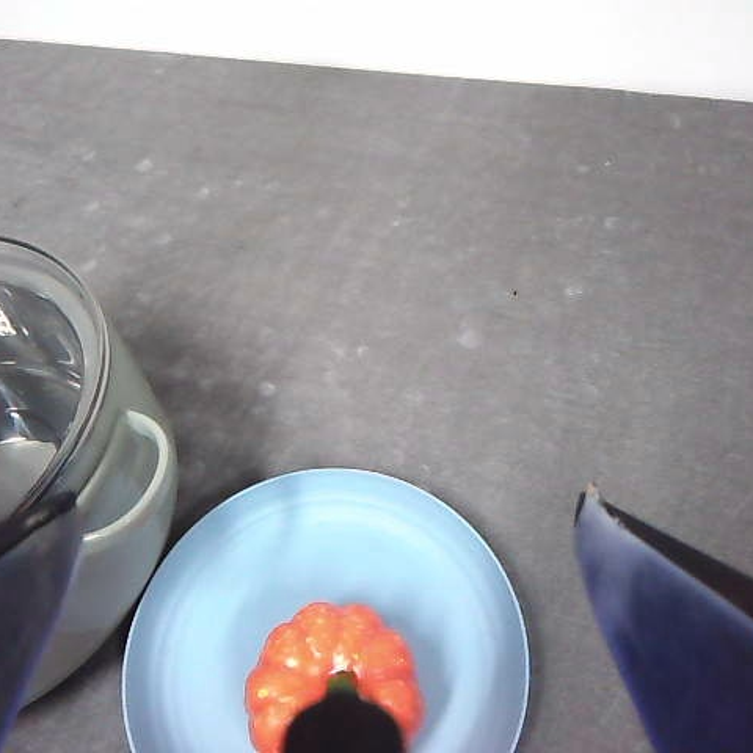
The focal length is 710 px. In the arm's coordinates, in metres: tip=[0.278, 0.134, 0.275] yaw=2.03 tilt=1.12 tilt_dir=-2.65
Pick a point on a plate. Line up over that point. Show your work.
Plate: pixel (444, 567)
Where the gripper would land: below the image
Offset right in the image ≈ 0.047 m
Offset up in the image ≈ 0.113 m
Image right, in the arm's axes = (cos(yaw), sin(yaw)) = (cos(2.03), sin(2.03)) = (-0.443, 0.896)
Image up, in the arm's axes = (-sin(yaw), cos(yaw)) = (-0.896, -0.443)
Move = offset right × image right + offset up × image up = 0.047 × (-0.443, 0.896) + 0.113 × (-0.896, -0.443) = (-0.122, -0.008) m
Target = tip + move = (0.278, 0.134) + (-0.122, -0.008) = (0.156, 0.126) m
Length of the move = √((-0.122)² + (-0.008)²) = 0.122 m
Already lined up (within 0.02 m)? 0.122 ≥ 0.02, so no
